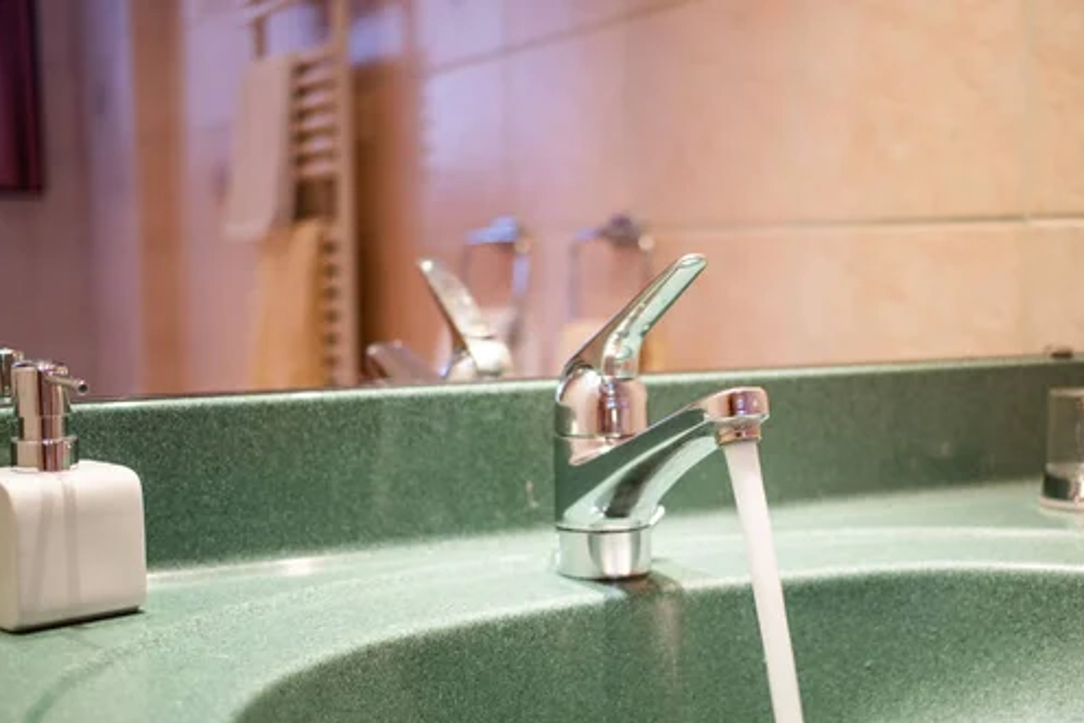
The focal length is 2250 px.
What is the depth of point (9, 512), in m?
0.966
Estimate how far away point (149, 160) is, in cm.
108.2
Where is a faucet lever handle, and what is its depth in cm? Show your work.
Pixel: (637, 324)
Edge pixels: (569, 372), (698, 256)
Size in the image = √((698 − 569)² + (372 − 256)²) = 173 px
Real size ≈ 8.4 cm
Depth = focal length × real size / size in the image = 2250 × 8.4 / 173 = 109.2 cm
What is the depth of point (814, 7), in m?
1.352
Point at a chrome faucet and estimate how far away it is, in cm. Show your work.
Pixel: (626, 440)
Edge pixels: (588, 577), (685, 256)
Size in the image = √((685 − 588)² + (577 − 256)²) = 335 px
Real size ≈ 16.3 cm
Depth = focal length × real size / size in the image = 2250 × 16.3 / 335 = 109.5 cm
